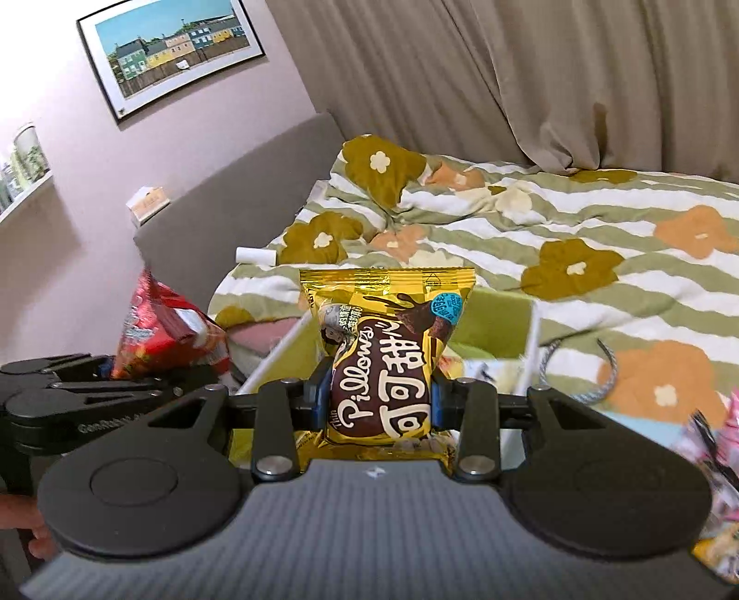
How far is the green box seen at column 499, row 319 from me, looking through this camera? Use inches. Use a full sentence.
From the viewpoint of this photo, the green box seen at column 499, row 319 is 13.2 in away.

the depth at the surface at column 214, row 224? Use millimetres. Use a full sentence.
The surface at column 214, row 224 lies at roughly 1140 mm from the camera.

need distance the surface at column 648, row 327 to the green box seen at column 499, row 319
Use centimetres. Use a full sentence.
A straight line from the surface at column 648, row 327 to the green box seen at column 499, row 319 would be 43.4 cm long.

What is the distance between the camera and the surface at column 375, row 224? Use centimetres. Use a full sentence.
The range from the camera to the surface at column 375, row 224 is 115.4 cm.

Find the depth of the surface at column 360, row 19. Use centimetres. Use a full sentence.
The distance from the camera to the surface at column 360, row 19 is 111.4 cm.

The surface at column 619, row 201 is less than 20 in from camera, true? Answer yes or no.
no

